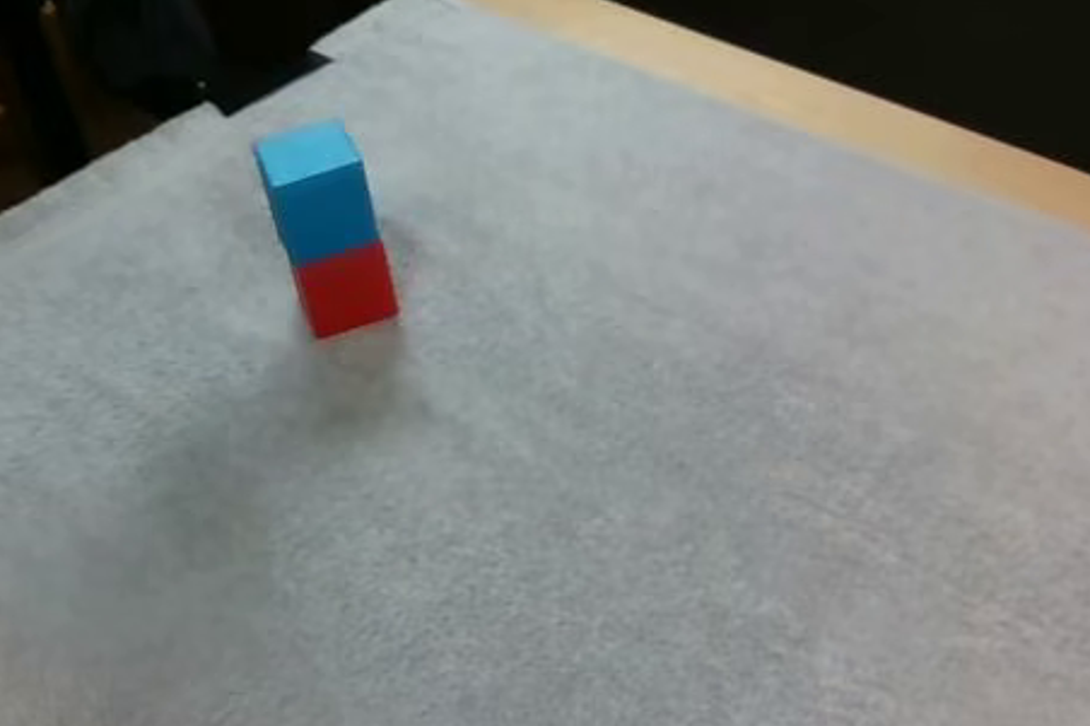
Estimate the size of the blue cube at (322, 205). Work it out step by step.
True size ≈ 5.3 cm
Endpoints: (300, 130), (337, 252)
Size in pixels = sqrt((337 - 300)^2 + (252 - 130)^2) = 127 px
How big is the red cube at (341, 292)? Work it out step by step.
True size ≈ 3.8 cm
Endpoints: (305, 304), (390, 277)
Size in pixels = sqrt((390 - 305)^2 + (304 - 277)^2) = 89 px
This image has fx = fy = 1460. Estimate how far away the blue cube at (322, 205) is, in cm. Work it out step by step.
Distance from the camera = focal length * true size / size in pixels = 1460 * 5.3 / 127 = 60.9 cm
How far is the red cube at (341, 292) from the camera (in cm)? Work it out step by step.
Distance from the camera = focal length * true size / size in pixels = 1460 * 3.8 / 89 = 62.3 cm
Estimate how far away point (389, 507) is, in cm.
56.7
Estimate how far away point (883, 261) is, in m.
0.629
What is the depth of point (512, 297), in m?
0.646
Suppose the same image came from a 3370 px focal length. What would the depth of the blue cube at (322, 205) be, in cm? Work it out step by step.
Distance from the camera = focal length * true size / size in pixels = 3370 * 5.3 / 127 = 140.6 cm
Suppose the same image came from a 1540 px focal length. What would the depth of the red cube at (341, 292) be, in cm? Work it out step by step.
Distance from the camera = focal length * true size / size in pixels = 1540 * 3.8 / 89 = 65.8 cm
